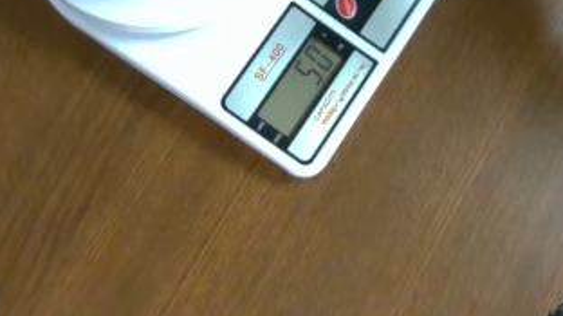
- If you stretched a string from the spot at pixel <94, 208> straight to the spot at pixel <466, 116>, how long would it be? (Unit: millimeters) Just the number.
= 205
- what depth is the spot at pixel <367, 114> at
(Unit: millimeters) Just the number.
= 319
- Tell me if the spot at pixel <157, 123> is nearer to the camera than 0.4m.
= yes
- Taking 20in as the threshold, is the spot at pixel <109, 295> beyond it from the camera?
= no
